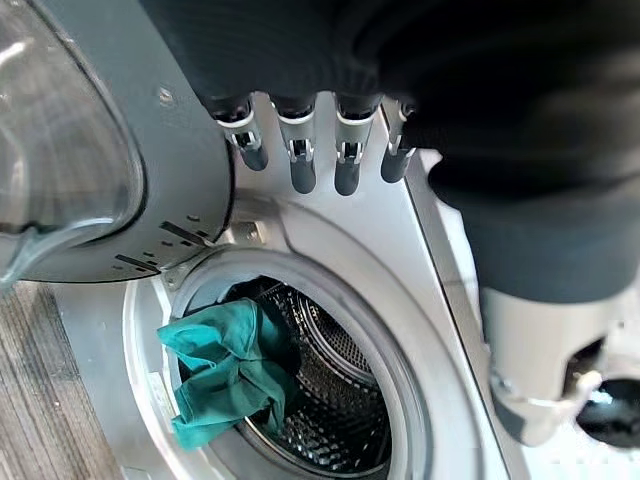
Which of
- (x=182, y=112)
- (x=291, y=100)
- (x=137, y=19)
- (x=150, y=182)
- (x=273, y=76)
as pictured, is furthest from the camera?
(x=150, y=182)

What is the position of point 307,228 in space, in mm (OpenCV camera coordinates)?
(-18, -27, 280)

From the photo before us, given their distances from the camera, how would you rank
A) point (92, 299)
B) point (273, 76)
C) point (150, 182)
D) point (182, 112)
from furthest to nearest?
point (92, 299), point (150, 182), point (182, 112), point (273, 76)

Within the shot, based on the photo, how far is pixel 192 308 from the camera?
15.79 inches

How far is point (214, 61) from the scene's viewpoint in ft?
0.240

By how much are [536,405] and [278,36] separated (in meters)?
0.111

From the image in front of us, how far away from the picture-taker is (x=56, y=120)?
0.587 feet

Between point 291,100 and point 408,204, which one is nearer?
point 291,100

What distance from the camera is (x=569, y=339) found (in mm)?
74

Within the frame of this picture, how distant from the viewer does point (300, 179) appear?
162 mm

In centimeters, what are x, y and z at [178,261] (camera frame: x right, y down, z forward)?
(-15.5, 0.3, 32.6)

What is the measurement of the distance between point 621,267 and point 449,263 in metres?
0.168

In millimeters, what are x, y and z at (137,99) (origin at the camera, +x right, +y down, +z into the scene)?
(-99, -84, 164)

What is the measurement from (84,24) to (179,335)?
32.8 centimetres

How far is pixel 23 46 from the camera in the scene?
0.459 ft

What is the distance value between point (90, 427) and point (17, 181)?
478 mm

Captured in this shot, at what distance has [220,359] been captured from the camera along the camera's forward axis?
0.435 metres

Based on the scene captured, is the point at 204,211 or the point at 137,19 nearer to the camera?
the point at 137,19

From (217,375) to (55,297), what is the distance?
317mm

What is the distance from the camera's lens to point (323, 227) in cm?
27.2

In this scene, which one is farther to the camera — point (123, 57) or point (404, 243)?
point (404, 243)

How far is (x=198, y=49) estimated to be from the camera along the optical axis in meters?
0.070

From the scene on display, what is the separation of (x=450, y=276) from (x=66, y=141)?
268 mm
